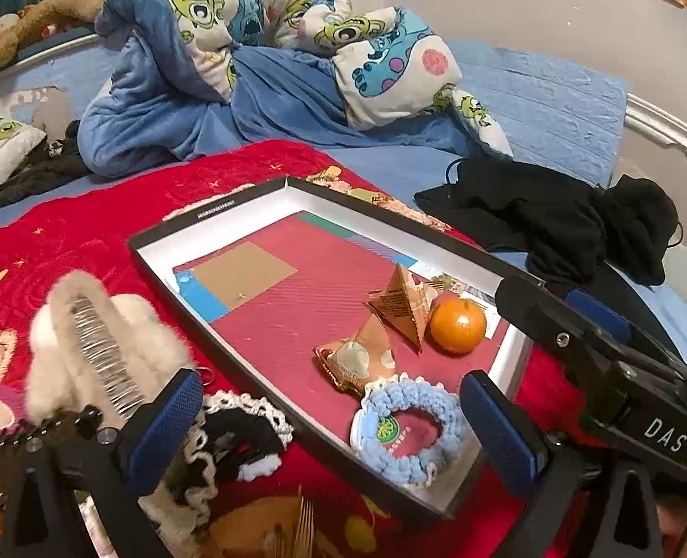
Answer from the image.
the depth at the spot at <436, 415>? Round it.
roughly 15 centimeters
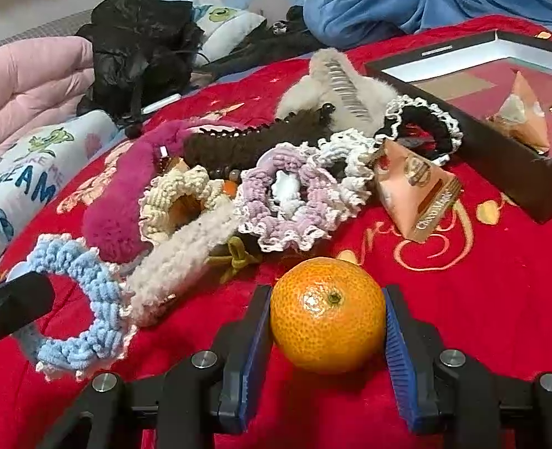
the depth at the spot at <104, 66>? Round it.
roughly 92 centimeters
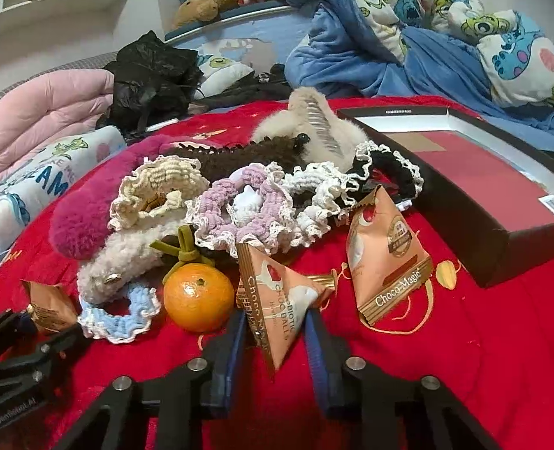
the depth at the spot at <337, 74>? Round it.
roughly 68 centimeters
